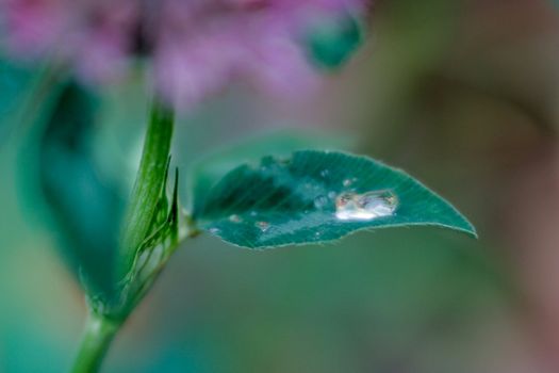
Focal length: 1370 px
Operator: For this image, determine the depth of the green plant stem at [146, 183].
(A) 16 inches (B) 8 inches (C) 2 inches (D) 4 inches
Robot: D
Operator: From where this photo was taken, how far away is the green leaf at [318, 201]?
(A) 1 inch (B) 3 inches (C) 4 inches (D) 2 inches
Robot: C
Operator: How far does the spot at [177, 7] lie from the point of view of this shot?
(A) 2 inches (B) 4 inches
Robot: B
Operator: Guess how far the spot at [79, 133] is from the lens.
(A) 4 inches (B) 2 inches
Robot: A
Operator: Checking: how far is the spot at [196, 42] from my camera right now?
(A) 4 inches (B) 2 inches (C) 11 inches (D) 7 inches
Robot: A
